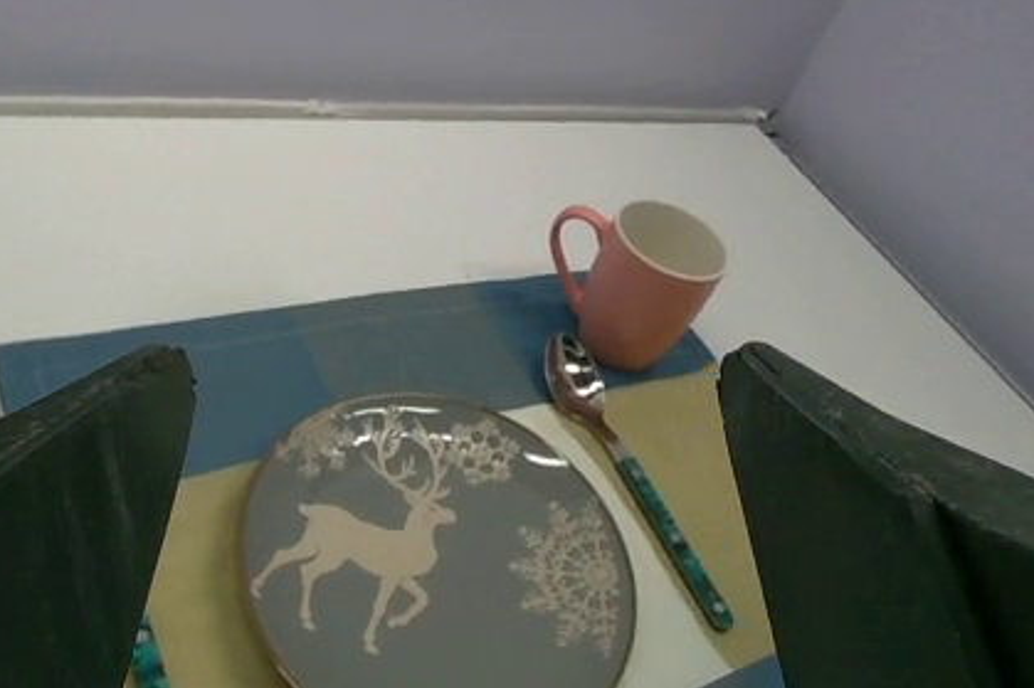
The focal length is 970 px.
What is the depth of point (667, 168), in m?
0.921
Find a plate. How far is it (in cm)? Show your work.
Position in the image: (440, 568)
Opposite edges: (248, 580), (632, 580)
Size in the image = 632 - 248 = 384 px
True size ≈ 20.6 cm
Depth = focal length · true size / size in the image = 970 · 20.6 / 384 = 52.0 cm
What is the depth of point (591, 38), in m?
0.909
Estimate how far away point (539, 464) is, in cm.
57.3
